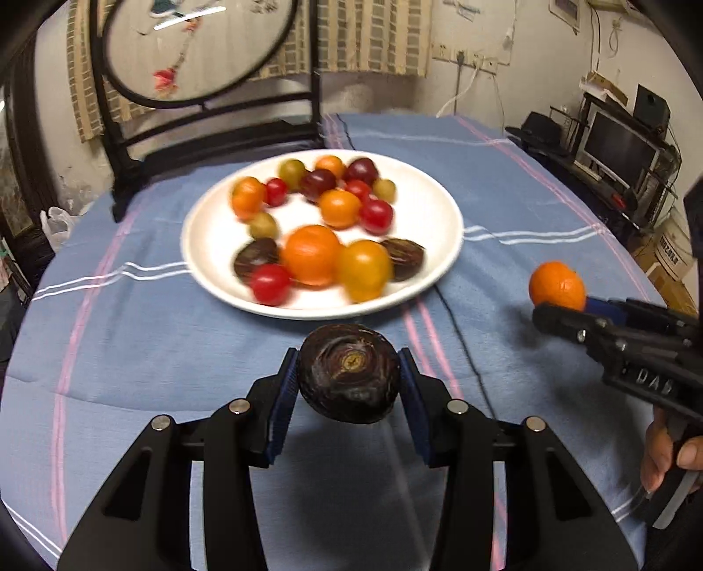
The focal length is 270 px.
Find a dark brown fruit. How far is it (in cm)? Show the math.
Position in the image: (406, 254)
Edges: (399, 238), (412, 276)
Apparent size = sqrt((412 - 399)**2 + (276 - 238)**2) = 40 px
True size ~ 3.1 cm
Distance from the camera = focal length * true size / apparent size = 270 * 3.1 / 40 = 20.9 cm
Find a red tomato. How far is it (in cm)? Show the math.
Position in the image: (269, 282)
Edges: (250, 279), (290, 289)
Apparent size = sqrt((290 - 250)**2 + (289 - 279)**2) = 41 px
True size ~ 2.8 cm
Distance from the camera = focal length * true size / apparent size = 270 * 2.8 / 41 = 18.4 cm
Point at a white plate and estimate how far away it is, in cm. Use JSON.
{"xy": [428, 217], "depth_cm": 25.5}
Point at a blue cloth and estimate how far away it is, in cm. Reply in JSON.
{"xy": [123, 348], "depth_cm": 16.4}
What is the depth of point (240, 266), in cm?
19.2
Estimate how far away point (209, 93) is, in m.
0.27
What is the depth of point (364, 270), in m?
0.16
